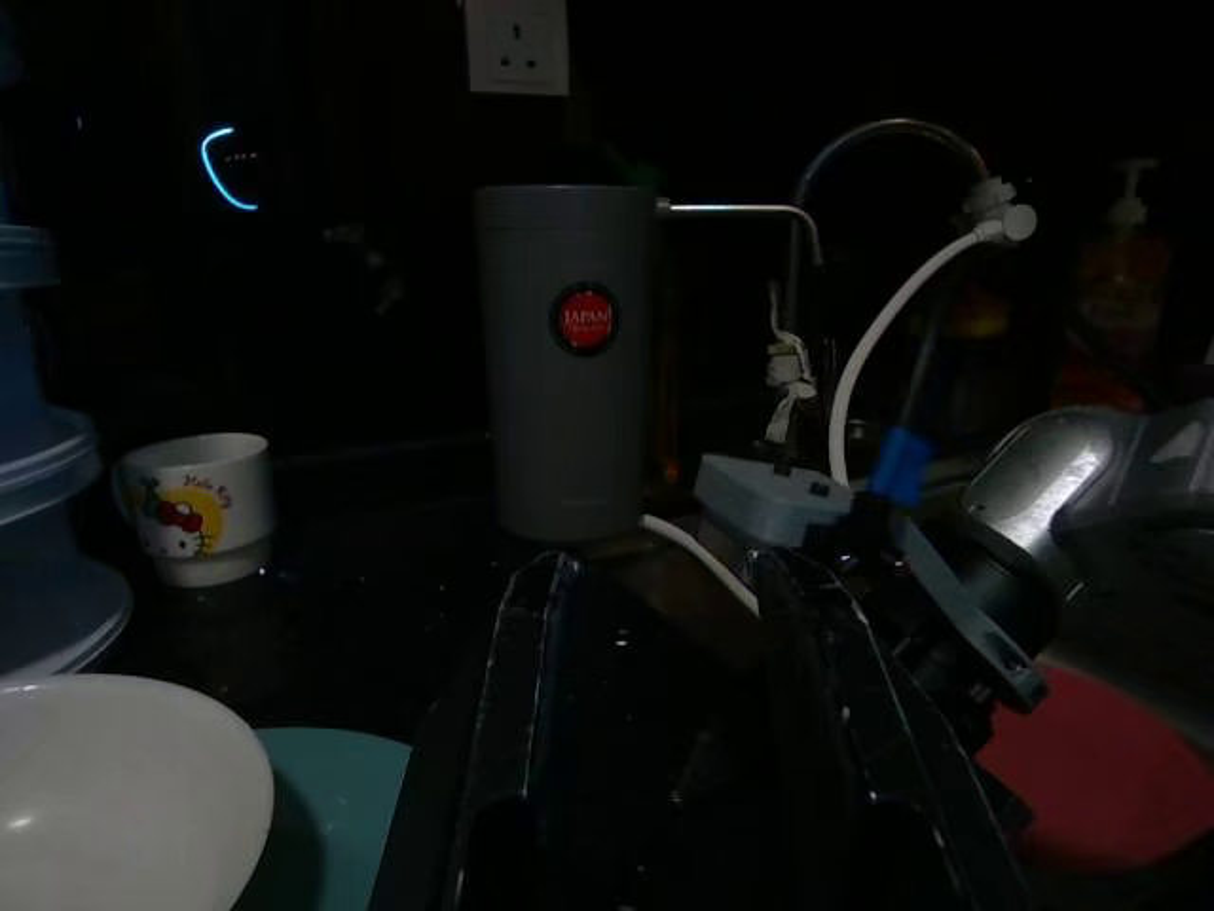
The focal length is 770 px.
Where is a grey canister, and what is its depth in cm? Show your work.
Location: (564, 382)
Opposite edges: (486, 364), (647, 364)
Apparent size = 647 - 486 = 161 px
True size ≈ 11.3 cm
Distance from the camera = focal length × true size / apparent size = 770 × 11.3 / 161 = 54.0 cm
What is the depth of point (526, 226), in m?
0.501
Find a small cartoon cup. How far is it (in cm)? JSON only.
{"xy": [192, 509], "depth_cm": 46.8}
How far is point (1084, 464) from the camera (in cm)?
26.2
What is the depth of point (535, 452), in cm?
54.2
